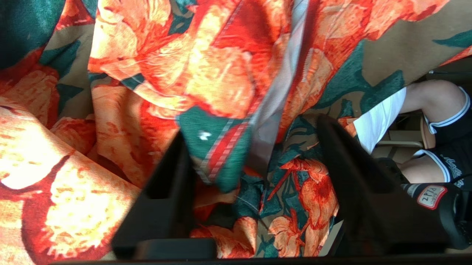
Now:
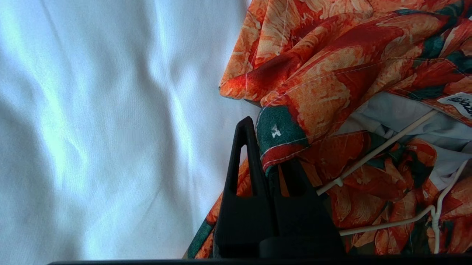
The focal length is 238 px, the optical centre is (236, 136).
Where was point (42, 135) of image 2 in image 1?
out of view
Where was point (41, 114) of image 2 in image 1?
out of view
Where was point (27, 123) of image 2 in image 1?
out of view
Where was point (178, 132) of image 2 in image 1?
out of view
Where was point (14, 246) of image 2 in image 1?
out of view
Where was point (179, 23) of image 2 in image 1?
out of view
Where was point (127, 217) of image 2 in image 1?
out of view
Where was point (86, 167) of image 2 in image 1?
out of view
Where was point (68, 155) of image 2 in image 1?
out of view
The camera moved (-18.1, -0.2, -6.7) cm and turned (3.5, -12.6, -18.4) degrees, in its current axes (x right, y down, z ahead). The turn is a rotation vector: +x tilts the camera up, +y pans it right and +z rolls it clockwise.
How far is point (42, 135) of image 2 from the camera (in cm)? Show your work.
Match in image 1: out of view, so can't triangulate
Estimated depth ≈ 11.3 cm
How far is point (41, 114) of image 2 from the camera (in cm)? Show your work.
Match in image 1: out of view, so can't triangulate
Estimated depth ≈ 11.2 cm
